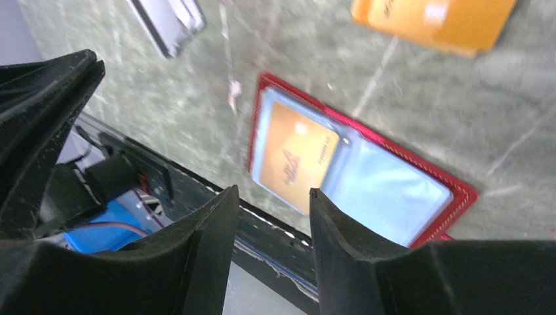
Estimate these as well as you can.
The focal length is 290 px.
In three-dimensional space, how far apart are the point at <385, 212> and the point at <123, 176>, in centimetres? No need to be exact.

About 39 cm, straight-line.

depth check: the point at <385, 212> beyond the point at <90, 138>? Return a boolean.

False

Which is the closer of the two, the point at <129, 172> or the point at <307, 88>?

The point at <307, 88>.

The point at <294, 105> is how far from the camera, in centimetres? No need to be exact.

About 19 cm from the camera.

